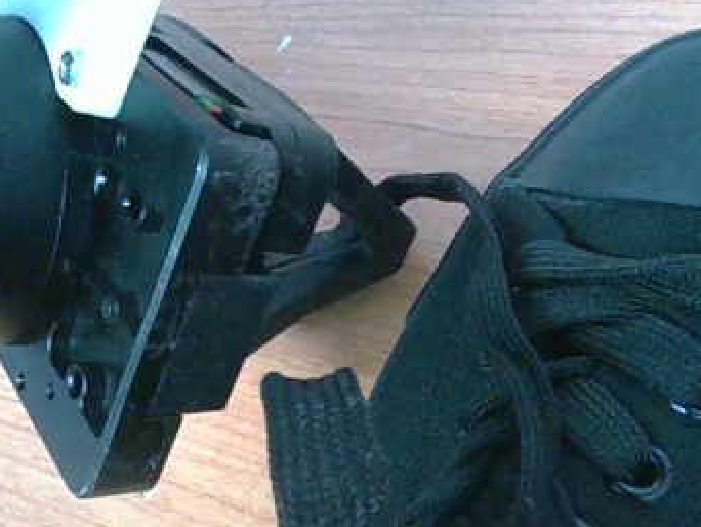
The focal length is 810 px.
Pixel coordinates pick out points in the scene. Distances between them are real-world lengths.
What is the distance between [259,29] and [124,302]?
197mm

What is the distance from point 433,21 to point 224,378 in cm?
17.0

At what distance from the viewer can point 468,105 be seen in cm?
23.8

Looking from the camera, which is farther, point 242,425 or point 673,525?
point 242,425

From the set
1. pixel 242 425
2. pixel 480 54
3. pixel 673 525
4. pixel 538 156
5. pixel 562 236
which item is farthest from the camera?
pixel 480 54

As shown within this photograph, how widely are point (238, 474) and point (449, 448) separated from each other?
0.079 m

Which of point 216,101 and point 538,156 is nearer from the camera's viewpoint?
point 216,101

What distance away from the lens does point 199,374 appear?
0.407 ft

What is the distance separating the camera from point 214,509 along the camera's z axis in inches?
7.88

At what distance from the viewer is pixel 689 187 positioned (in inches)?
5.78

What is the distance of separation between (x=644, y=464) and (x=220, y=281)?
0.069 metres

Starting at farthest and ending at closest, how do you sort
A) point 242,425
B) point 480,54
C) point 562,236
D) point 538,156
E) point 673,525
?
point 480,54
point 242,425
point 538,156
point 562,236
point 673,525

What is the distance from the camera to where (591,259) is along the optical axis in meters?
0.142

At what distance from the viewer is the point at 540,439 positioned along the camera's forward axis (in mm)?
120

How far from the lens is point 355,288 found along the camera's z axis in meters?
0.200

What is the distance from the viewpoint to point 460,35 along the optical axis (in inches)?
9.99

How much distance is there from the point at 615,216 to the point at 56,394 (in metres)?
0.105

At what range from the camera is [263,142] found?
0.373ft

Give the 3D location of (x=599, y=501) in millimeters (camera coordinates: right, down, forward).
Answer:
(37, 35, 117)

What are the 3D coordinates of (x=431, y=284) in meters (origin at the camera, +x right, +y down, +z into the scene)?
(0.018, 0.005, 0.178)

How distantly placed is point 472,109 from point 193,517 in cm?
13.7

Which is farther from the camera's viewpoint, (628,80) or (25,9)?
(628,80)

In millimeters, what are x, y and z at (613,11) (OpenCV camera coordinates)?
(73, -70, 235)
